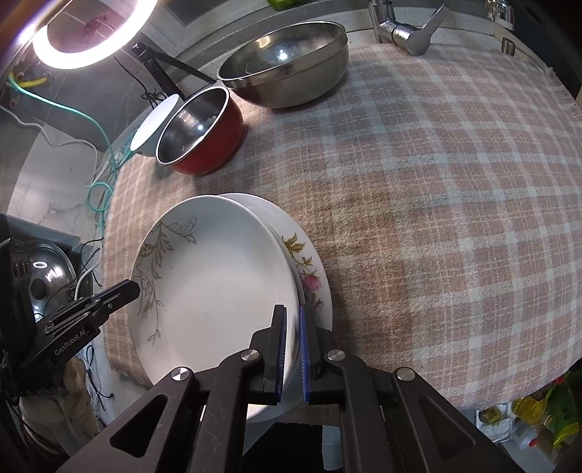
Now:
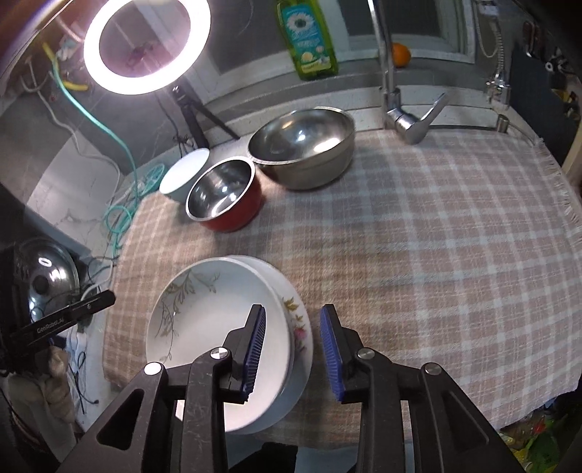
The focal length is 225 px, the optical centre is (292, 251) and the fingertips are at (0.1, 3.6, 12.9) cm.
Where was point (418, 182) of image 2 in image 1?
[431, 91]
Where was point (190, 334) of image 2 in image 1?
[178, 304]
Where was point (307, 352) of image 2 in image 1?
[324, 308]
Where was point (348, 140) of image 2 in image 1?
[338, 42]
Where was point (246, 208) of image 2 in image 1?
[225, 140]
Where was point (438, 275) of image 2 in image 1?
[477, 194]
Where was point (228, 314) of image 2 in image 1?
[218, 270]
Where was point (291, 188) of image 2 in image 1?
[277, 107]
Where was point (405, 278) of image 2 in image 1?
[438, 198]
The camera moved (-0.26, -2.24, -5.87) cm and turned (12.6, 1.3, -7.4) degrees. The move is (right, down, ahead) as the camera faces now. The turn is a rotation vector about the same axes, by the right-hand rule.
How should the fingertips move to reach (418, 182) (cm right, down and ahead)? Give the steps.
Match in image 1: (431, 91)
Lens distortion: too large to triangulate
Estimated depth ≈ 25.6 cm
Right of the camera ≈ 16.9 cm
Down from the camera ≈ -9.2 cm
From the fingertips = (right, down, depth) - fingertips = (16.9, -9.2, 25.6) - (0.1, 3.6, 12.9) = (16.8, -12.8, 12.7) cm
Is that point where the fingertips would close? no
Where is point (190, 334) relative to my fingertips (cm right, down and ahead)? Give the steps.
Match in image 1: (178, 304)
Lens distortion: significant, but it mostly cancels in the depth
Without the rotation = (178, 304) rotated by (-12.6, -1.3, 7.4) degrees = (153, 343)
Parallax in x = 153 - 190 = -37 px
Pixels from centre = 153 - 292 = -139 px
Depth = (focal length · move right - pixels from centre · move ahead) / parallax = (225 · (-0.26) - (-139) · (-5.87)) / (-37) = (-58.5 - 815.93) / (-37) = -874.43 / (-37) = 23.6 cm
Right of the camera ≈ -12.2 cm
Down from the camera ≈ 9.9 cm
From the fingertips = (right, down, depth) - fingertips = (-12.2, 9.9, 23.6) - (0.1, 3.6, 12.9) = (-12.3, 6.3, 10.7) cm
Is that point where the fingertips would close? no
